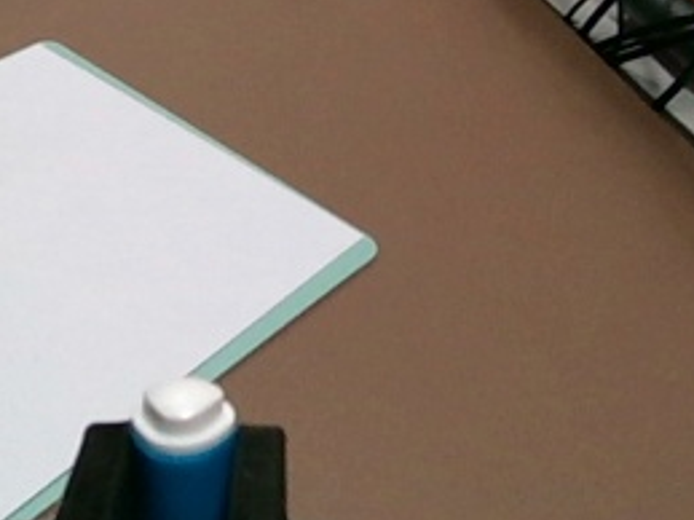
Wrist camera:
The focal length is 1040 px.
> What distance separates the surface at [65, 186] from the camera?
Depth: 44 cm.
> Depth of the surface at [164, 465] from the viewer?
The camera is 14 cm from the surface at [164, 465].
> I'm trying to figure out if the surface at [400, 473] or the surface at [269, 170] is closer to the camera. Which?
The surface at [400, 473] is closer to the camera.
> The surface at [41, 376] — depth?
Looks like 36 cm.
